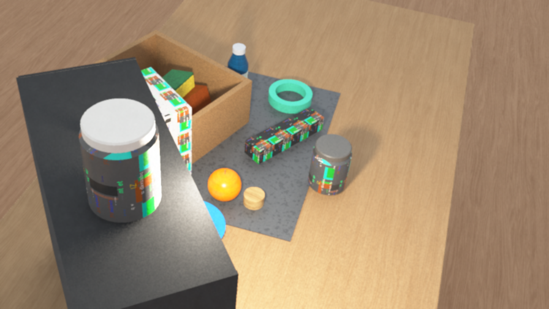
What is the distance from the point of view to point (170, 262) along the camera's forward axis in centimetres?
75.4

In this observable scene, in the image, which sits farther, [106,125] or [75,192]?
[75,192]

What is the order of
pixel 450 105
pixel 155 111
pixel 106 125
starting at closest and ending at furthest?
pixel 106 125 → pixel 155 111 → pixel 450 105

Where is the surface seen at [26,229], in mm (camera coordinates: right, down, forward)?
(-479, 145, 1272)

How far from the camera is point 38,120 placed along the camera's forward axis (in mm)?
914

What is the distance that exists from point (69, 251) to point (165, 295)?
12.7cm

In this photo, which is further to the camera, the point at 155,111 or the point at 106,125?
the point at 155,111

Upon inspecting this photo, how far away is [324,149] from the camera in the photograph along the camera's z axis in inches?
53.00

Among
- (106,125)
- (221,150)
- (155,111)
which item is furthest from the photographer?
(221,150)

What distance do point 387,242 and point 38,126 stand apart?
727 mm

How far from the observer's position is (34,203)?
1323 mm

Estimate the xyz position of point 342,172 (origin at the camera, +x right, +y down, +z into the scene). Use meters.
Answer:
(0.140, 0.037, 1.363)

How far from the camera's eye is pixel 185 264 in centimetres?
75.4

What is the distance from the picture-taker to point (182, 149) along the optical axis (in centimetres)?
129.9

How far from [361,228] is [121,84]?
601 millimetres

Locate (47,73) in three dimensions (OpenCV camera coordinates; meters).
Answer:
(-0.342, -0.121, 0.993)

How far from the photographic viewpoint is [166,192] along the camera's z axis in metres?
0.834

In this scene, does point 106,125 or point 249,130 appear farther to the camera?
point 249,130

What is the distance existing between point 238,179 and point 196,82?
1.160ft

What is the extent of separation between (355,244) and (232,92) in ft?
1.391

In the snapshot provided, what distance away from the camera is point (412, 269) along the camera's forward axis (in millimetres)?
1282

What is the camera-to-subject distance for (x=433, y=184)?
4.804 ft

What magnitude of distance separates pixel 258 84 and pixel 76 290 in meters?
1.031
